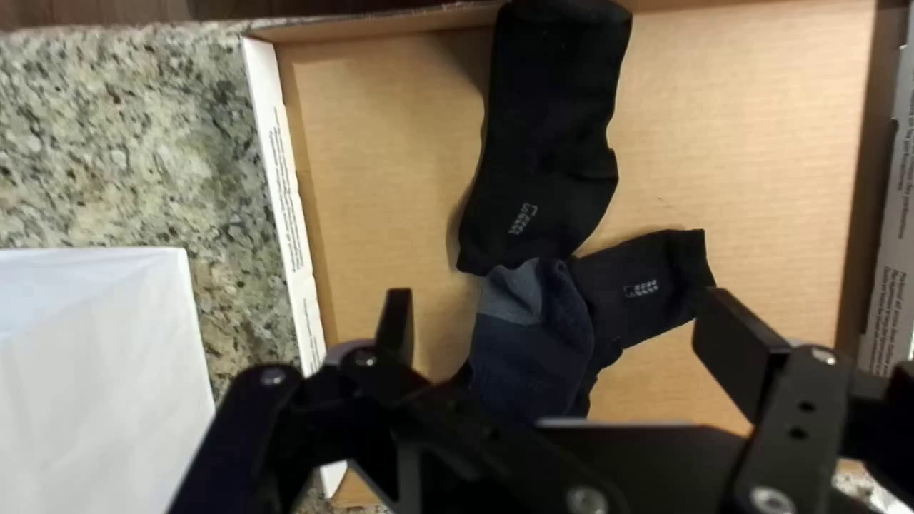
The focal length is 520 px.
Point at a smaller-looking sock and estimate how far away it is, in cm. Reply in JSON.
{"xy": [531, 347], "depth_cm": 34.4}
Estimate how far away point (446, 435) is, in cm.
8.5
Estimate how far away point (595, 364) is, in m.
0.366
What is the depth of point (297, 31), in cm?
31.3
